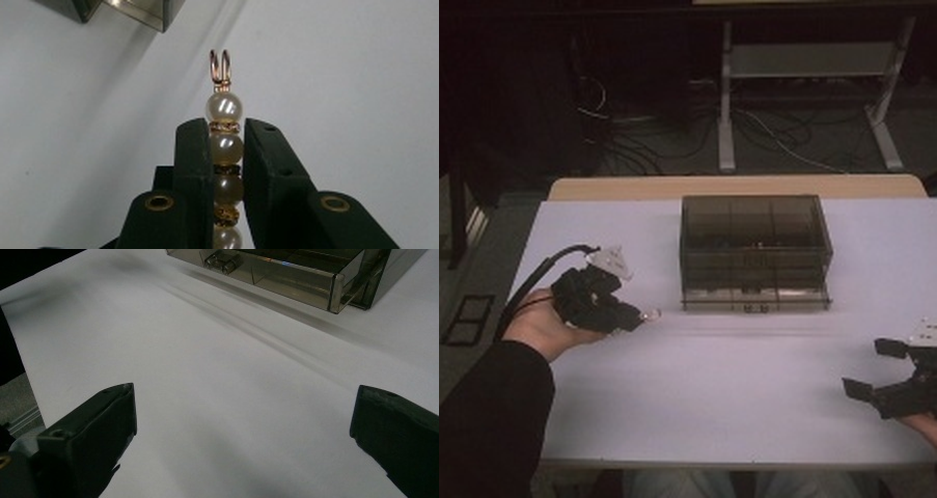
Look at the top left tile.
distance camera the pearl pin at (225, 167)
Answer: About 9.6 centimeters from the camera.
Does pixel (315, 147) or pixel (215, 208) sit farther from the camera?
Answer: Pixel (315, 147), by depth.
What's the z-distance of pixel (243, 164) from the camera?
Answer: 9.8 centimeters or so.
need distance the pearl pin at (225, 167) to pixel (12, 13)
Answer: That's roughly 20.0 centimeters.
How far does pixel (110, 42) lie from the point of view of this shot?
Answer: I'd estimate 21.9 centimeters.
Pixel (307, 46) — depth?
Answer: About 23.4 centimeters.
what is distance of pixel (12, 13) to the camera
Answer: It's roughly 21.5 centimeters from the lens.
